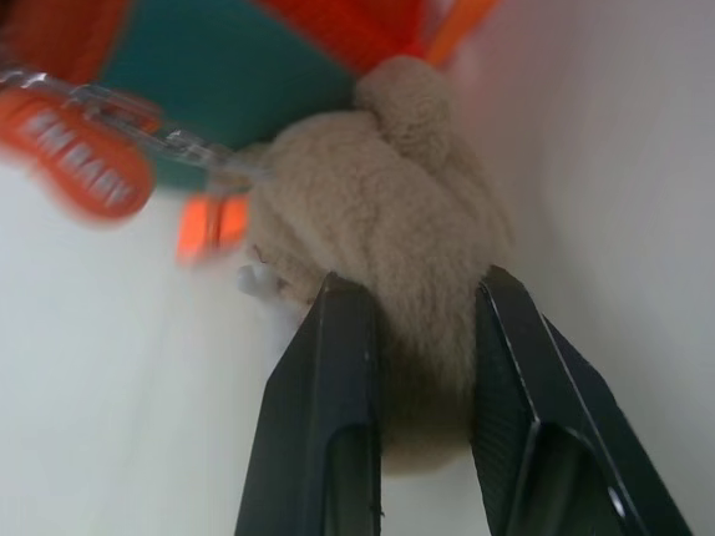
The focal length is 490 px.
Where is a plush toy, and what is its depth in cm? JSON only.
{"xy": [388, 229], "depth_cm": 7.9}
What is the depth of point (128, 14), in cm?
6.9
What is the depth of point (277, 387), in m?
0.066
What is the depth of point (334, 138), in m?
0.090
